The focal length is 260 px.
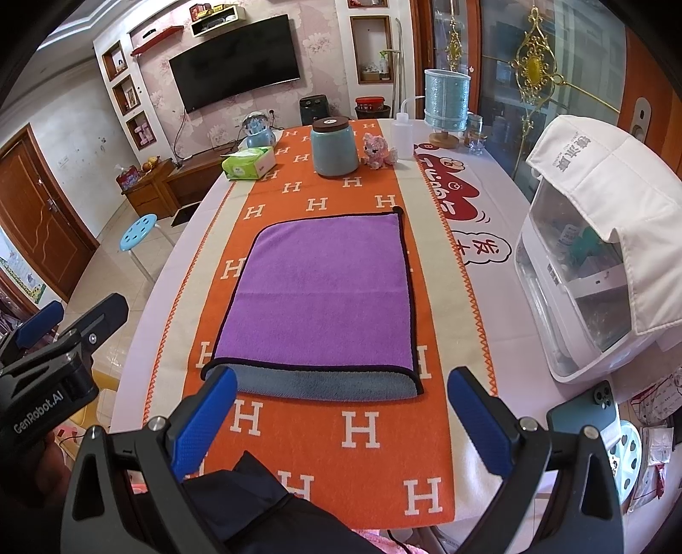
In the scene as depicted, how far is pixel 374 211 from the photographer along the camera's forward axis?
0.511m

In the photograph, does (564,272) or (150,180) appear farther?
(150,180)

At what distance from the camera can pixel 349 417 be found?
29.1 cm

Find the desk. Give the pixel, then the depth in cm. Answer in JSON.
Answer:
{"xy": [503, 307], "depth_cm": 35.0}

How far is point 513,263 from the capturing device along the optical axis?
0.397 m

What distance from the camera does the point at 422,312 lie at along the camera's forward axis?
14.39 inches

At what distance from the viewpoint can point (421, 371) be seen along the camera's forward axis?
0.314 meters

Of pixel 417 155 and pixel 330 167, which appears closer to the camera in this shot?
pixel 330 167

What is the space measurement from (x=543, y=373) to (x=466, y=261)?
229 millimetres

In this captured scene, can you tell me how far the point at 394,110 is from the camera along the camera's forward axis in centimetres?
167.6

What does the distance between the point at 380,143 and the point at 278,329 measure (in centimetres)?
50.2

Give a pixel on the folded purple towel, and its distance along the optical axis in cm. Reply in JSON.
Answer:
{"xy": [324, 294], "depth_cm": 39.9}

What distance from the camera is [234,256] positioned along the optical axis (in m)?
0.485

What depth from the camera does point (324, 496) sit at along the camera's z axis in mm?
235

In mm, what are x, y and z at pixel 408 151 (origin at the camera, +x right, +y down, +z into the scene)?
(179, -385, 622)

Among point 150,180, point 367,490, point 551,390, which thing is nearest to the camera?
point 367,490

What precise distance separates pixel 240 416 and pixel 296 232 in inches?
13.54

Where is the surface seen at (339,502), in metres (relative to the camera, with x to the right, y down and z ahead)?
(-0.003, 0.241, 0.229)

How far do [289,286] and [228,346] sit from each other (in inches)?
5.39
